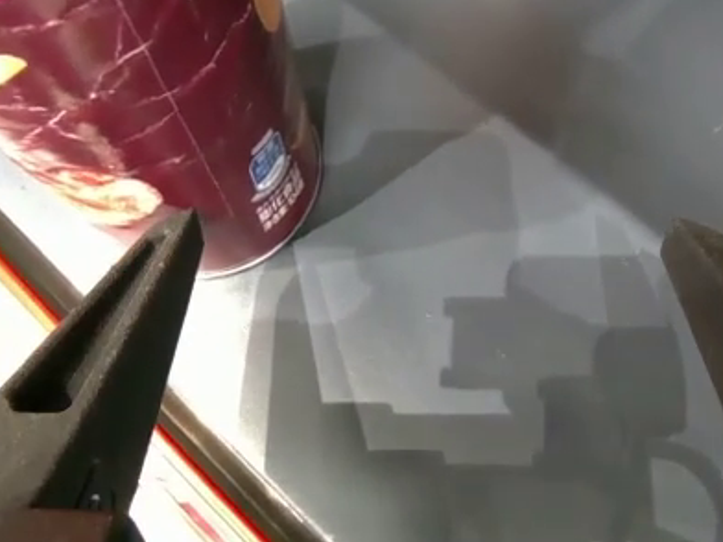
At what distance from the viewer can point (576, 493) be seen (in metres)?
0.161

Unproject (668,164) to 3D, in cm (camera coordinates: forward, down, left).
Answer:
(19.5, -3.5, -10.3)

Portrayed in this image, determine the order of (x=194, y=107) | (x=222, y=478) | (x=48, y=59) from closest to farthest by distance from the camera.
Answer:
(x=48, y=59) → (x=194, y=107) → (x=222, y=478)

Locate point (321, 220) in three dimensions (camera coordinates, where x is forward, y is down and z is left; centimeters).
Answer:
(18.6, -1.6, 1.2)

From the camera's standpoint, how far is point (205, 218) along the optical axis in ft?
0.454

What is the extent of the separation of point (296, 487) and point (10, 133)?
0.354 ft

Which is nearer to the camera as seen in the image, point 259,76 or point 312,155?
point 259,76

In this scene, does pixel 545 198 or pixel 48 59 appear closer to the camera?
pixel 48 59

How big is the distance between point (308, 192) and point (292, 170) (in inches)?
0.84

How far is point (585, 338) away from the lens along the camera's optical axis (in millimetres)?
175

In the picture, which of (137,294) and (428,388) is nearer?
(137,294)

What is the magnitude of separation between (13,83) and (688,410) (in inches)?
6.98

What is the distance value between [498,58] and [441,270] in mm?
82

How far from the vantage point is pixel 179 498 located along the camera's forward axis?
16.1cm

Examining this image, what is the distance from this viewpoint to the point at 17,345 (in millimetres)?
175

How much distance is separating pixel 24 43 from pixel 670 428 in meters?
0.174

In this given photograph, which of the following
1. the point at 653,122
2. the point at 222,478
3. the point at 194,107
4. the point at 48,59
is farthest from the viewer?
the point at 653,122

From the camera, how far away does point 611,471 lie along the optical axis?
0.536 feet

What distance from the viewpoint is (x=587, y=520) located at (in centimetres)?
15.9

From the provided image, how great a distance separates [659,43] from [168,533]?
0.222m

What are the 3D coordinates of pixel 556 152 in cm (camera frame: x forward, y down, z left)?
(19.6, -4.0, -6.5)

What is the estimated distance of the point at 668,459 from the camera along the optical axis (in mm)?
165

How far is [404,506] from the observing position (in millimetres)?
159
